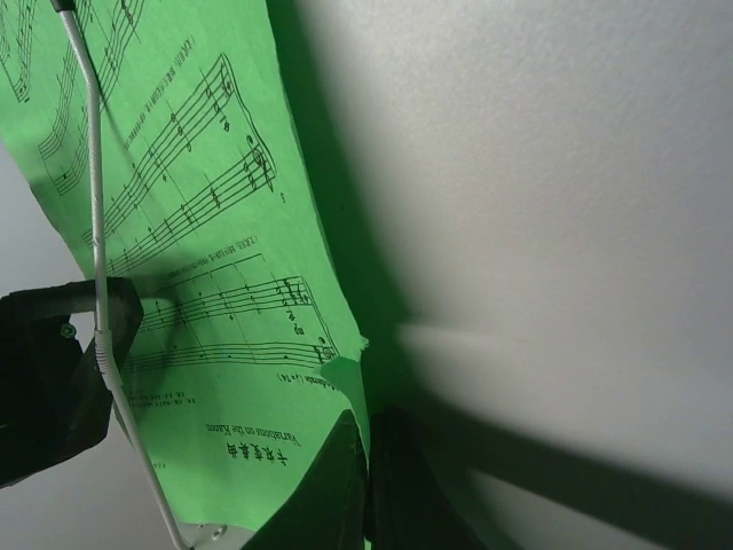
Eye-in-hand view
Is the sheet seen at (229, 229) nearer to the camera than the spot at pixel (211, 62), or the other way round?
the spot at pixel (211, 62)

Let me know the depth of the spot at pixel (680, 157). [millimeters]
approximately 45 millimetres

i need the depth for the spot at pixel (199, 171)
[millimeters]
approximately 104 millimetres

